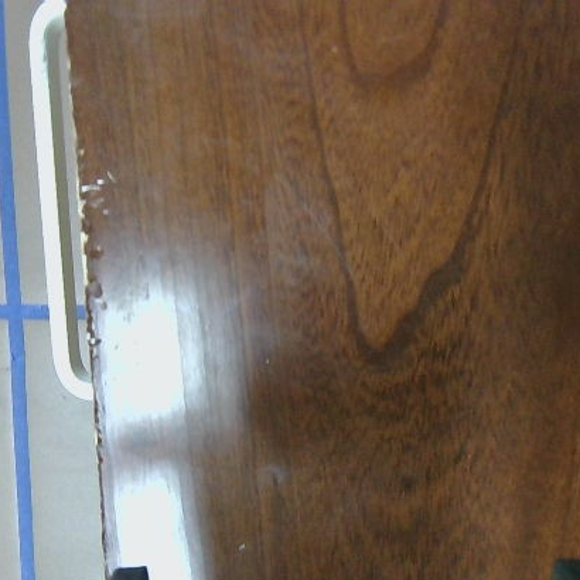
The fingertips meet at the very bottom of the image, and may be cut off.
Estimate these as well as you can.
**Question:** Robot: what's my move to the white handle at 47,27 in my own frame, on all axes (millimetres)? Return JSON. Use signs: + is right and down and forward.
**Answer:** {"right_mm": -114, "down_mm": -172, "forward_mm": 125}

